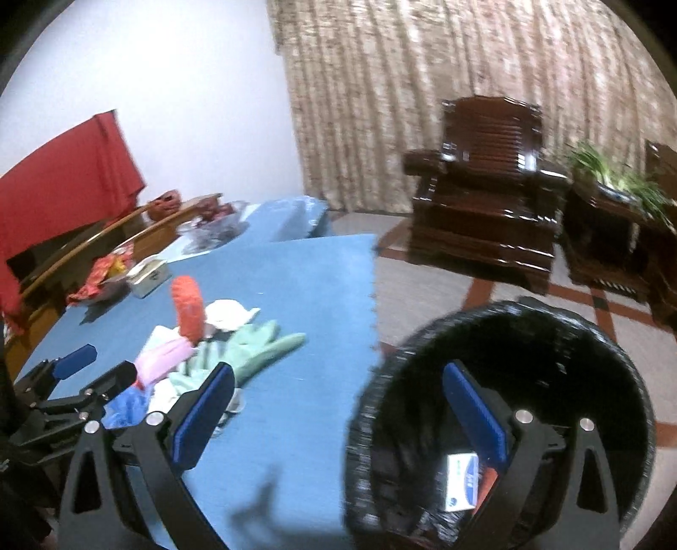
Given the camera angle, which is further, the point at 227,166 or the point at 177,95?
the point at 227,166

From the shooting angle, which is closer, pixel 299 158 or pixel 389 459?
pixel 389 459

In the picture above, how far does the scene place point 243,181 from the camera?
2027mm

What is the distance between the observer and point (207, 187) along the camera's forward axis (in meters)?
1.77

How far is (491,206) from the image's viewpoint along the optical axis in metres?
1.11

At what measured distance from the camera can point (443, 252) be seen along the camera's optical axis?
128.1 cm

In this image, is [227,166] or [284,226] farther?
[227,166]

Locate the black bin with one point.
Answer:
(635, 402)

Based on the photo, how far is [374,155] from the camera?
81.06 inches

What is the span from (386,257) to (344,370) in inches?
52.72

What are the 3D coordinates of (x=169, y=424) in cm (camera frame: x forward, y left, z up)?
(6.2, 5.4, -4.3)

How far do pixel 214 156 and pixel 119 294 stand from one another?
61.81 inches

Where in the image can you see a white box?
[461,480]

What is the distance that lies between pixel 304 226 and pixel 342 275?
59.3 cm

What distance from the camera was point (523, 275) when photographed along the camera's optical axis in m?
1.07

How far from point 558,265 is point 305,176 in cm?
246.7

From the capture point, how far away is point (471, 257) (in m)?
1.18

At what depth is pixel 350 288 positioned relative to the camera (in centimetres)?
43.4

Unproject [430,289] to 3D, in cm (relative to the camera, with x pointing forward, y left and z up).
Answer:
(121.7, -44.5, -0.4)
